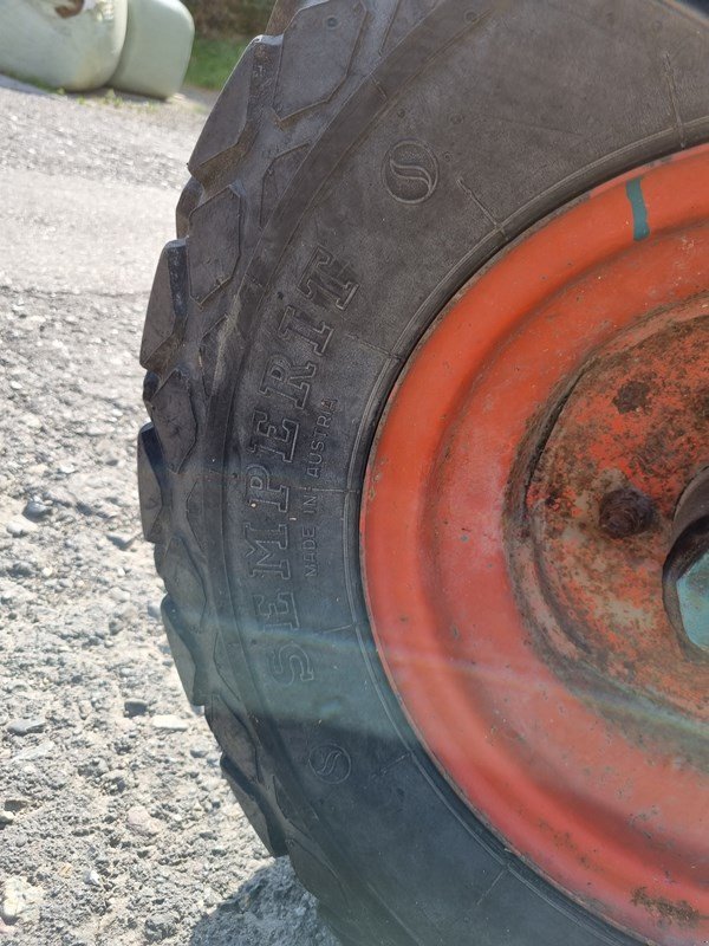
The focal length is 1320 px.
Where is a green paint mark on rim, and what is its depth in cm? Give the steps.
Location: (637, 209)
Endpoints: (633, 179), (642, 239)
Span in pixels = √((642 - 633)² + (239 - 179)²) = 61 px
True span ≈ 3.3 cm
Depth = focal length × true span / span in pixels = 1320 × 3.3 / 61 = 71.4 cm
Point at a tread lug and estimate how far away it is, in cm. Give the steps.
Location: (166, 308)
Endpoints: (154, 370), (179, 240)
Span in pixels = √((179 - 154)² + (370 - 240)²) = 132 px
True span ≈ 8.2 cm
Depth = focal length × true span / span in pixels = 1320 × 8.2 / 132 = 82.0 cm
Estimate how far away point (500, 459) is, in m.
0.833
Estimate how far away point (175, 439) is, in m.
0.835
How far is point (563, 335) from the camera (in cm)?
78.7
